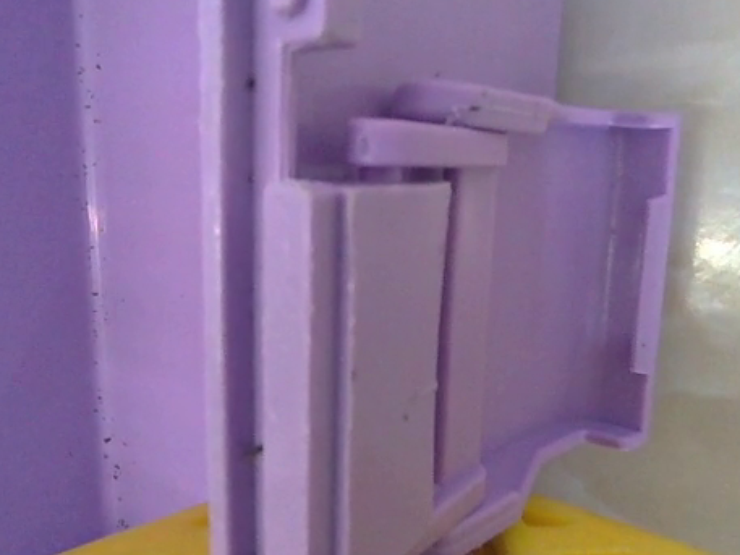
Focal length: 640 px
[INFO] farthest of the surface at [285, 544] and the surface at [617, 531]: surface at [617, 531]
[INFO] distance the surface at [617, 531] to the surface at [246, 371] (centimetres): 5.0
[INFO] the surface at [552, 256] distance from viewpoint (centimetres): 8.4
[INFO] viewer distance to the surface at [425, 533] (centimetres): 6.0
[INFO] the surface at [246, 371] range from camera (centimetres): 5.3
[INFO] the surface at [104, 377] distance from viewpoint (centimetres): 18.6
